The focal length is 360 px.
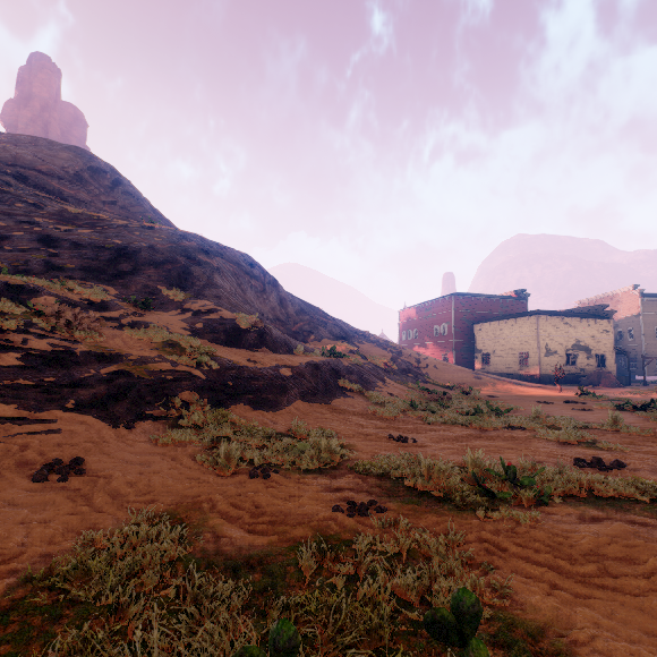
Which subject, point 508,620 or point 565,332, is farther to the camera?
point 565,332

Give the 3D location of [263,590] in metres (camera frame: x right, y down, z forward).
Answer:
(-0.44, 1.79, 2.51)

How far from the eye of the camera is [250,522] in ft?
11.7

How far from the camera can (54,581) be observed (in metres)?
2.49

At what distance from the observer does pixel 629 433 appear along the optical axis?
8.97 meters

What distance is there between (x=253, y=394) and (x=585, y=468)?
682 centimetres

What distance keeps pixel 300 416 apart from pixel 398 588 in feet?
21.6

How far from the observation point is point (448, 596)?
94.1 inches

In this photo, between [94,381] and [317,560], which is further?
[94,381]

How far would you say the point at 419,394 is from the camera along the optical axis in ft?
52.9

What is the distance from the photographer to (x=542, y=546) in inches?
125

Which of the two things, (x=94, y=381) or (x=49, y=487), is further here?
(x=94, y=381)

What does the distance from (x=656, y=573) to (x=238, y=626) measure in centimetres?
316

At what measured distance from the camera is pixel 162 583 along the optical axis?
2.53 meters

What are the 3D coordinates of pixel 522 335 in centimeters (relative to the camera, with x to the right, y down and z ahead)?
(2088, 80, 3906)

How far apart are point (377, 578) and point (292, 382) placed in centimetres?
837

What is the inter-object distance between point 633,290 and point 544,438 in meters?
54.0

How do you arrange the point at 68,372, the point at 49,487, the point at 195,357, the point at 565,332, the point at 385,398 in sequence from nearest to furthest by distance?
the point at 49,487 → the point at 68,372 → the point at 195,357 → the point at 385,398 → the point at 565,332

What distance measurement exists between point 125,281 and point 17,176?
55.8 ft

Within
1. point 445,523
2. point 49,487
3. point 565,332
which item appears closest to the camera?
point 445,523

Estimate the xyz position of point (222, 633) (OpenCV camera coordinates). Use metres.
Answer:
(-0.57, 1.64, 1.98)

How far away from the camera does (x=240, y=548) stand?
3058 mm

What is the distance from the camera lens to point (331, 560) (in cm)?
286
